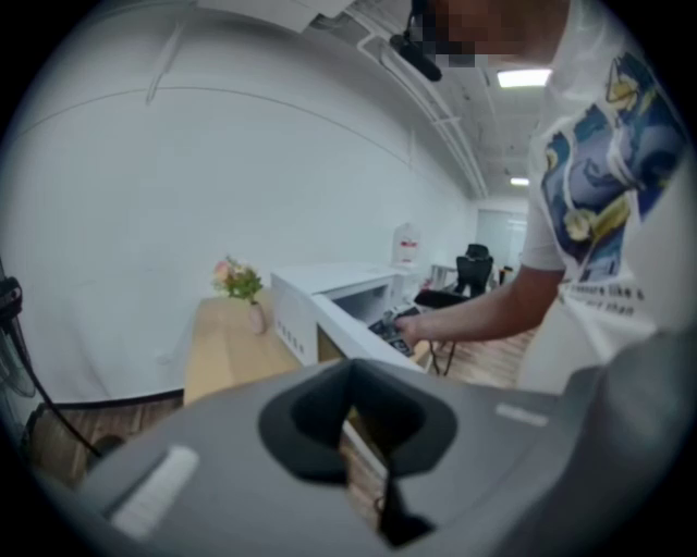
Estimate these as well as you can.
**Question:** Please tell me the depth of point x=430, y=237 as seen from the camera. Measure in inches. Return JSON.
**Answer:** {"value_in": 96.2}

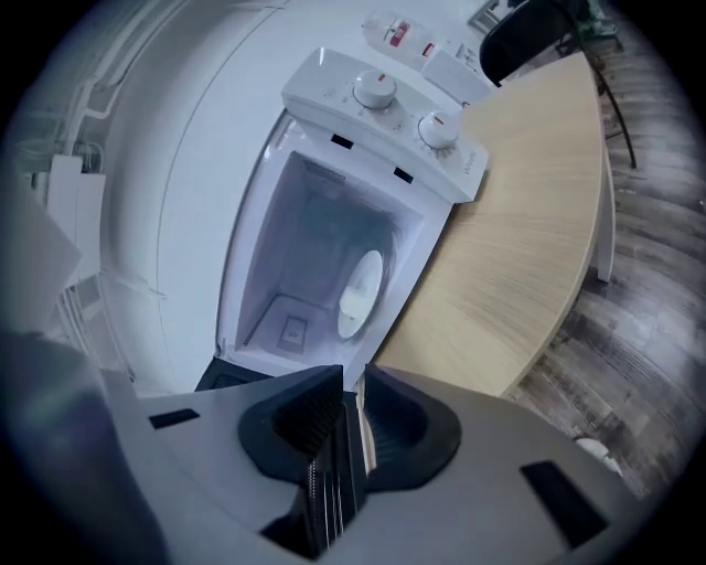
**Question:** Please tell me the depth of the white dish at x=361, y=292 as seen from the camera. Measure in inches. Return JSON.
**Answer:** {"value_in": 10.4}

